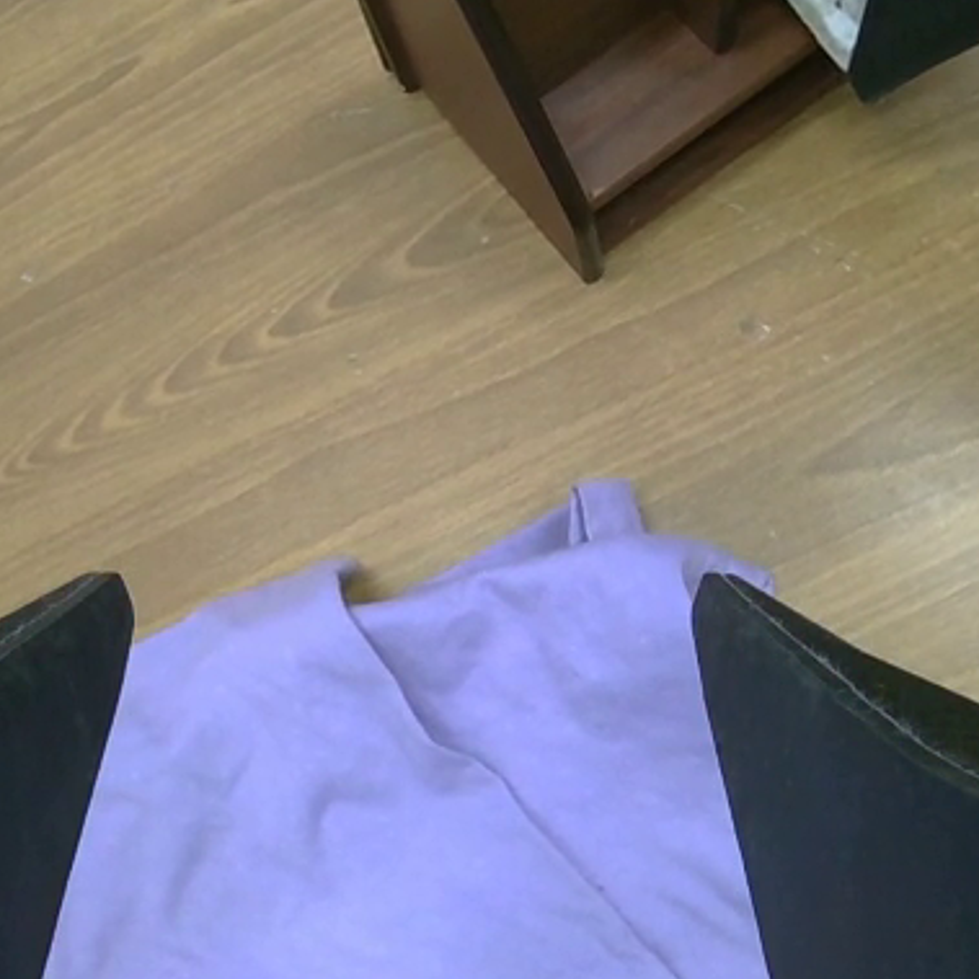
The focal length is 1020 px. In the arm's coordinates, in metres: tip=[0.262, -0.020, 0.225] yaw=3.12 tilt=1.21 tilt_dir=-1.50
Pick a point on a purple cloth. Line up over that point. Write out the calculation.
Purple cloth: at (412, 833)
Going straight down, the gripper lands at: (574, 711)
Offset right in the image ≈ -0.055 m
Offset up in the image ≈ -0.037 m
Image right, in the arm's axes = (cos(yaw), sin(yaw)) = (cos(3.12), sin(3.12)) = (-1.000, 0.022)
Image up, in the arm's axes = (-sin(yaw), cos(yaw)) = (-0.022, -1.000)
Move = offset right × image right + offset up × image up = -0.055 × (-1.000, 0.022) + (-0.037) × (-0.022, -1.000) = (0.056, 0.036) m
Goal = tip + move = (0.262, -0.020) + (0.056, 0.036) = (0.318, 0.016) m
Distance to move = √(0.056² + 0.036²) = 0.067 m
Lined up before moving (within 0.02 m)? 0.067 ≥ 0.02, so no
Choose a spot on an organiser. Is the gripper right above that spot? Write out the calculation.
Organiser: at (603, 37)
Going straight down, the gripper lands at: (574, 711)
Offset right in the image ≈ 0.024 m
Offset up in the image ≈ 0.223 m
Image right, in the arm's axes = (cos(yaw), sin(yaw)) = (cos(3.12), sin(3.12)) = (-1.000, 0.022)
Image up, in the arm's axes = (-sin(yaw), cos(yaw)) = (-0.022, -1.000)
Move = offset right × image right + offset up × image up = 0.024 × (-1.000, 0.022) + 0.223 × (-0.022, -1.000) = (-0.029, -0.222) m
Goal = tip + move = (0.262, -0.020) + (-0.029, -0.222) = (0.233, -0.242) m
Distance to move = √((-0.029)² + (-0.222)²) = 0.224 m
Lined up (within 0.02 m)? 0.224 ≥ 0.02, so no
